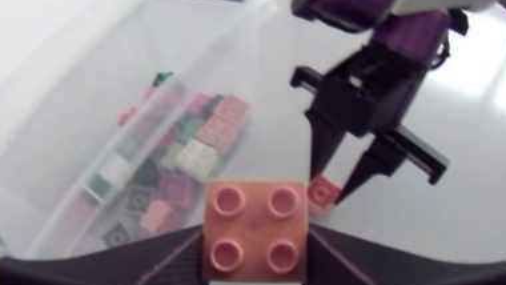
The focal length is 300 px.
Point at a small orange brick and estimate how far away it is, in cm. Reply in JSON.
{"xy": [256, 209], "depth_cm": 9.2}
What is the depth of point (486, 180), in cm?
29.3
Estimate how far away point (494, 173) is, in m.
0.297
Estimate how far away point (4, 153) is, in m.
0.214
